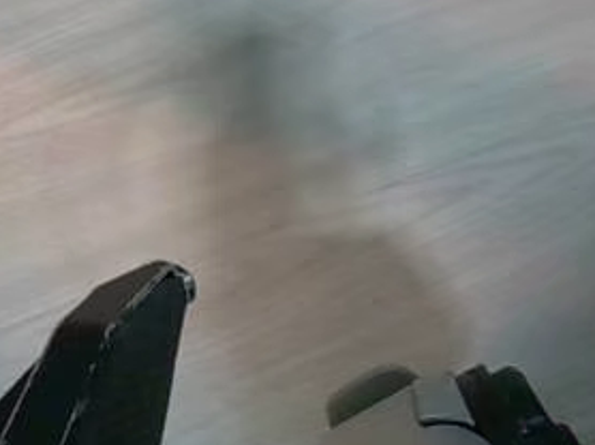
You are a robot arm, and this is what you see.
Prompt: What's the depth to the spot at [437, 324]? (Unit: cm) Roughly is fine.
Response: 54 cm

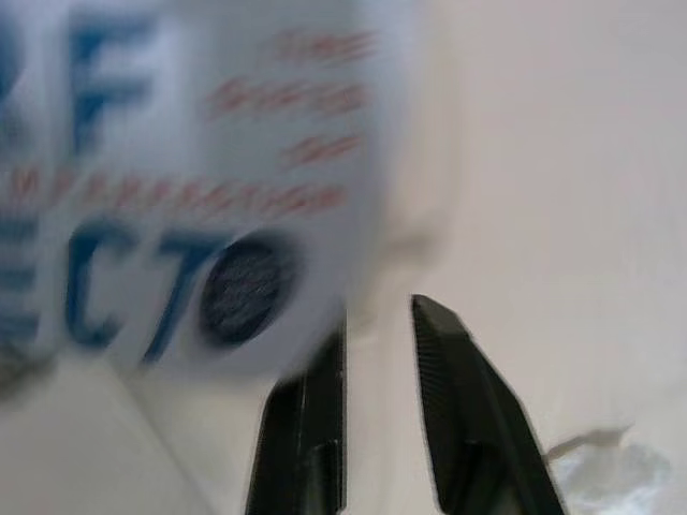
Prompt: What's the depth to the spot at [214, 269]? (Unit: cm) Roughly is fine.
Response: 7 cm

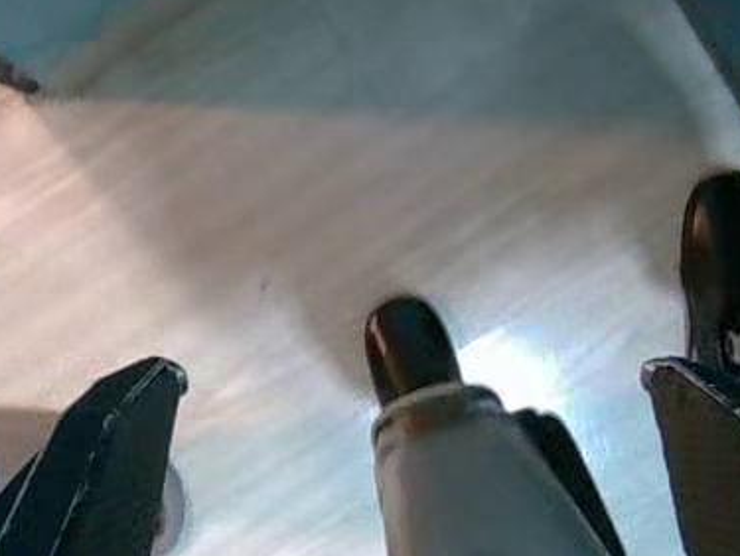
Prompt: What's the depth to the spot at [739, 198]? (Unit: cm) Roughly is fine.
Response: 62 cm

